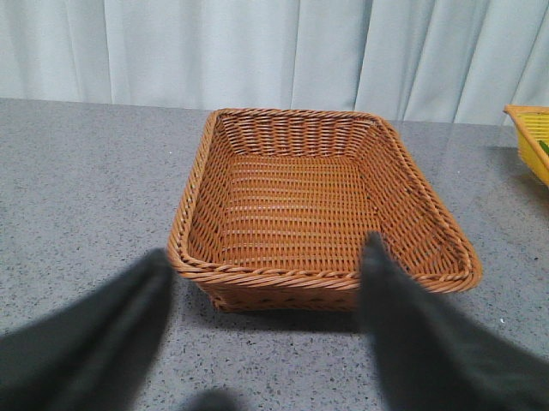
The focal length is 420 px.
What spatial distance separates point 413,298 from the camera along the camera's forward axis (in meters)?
0.091

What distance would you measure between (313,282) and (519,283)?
0.237m

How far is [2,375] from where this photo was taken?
6.1 centimetres

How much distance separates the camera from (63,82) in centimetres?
72.7

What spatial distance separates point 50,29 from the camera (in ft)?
2.236

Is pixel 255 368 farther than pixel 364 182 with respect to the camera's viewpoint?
No

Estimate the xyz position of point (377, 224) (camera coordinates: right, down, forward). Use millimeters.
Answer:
(111, 42, 459)

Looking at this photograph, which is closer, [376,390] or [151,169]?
[376,390]

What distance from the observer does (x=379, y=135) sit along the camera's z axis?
55.1 cm

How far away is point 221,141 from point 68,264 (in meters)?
0.239

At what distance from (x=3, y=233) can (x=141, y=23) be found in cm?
40.6

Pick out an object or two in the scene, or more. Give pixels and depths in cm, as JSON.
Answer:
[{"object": "empty brown wicker basket", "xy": [207, 175], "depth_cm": 44.1}]

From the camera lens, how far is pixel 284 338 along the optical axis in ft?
1.092

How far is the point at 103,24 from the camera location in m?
0.678

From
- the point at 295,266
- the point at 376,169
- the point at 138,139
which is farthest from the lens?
the point at 138,139

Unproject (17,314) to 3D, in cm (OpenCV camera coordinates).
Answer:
(-20.5, 10.2, 33.8)

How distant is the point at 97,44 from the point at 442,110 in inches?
24.18

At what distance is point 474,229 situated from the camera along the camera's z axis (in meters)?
0.484
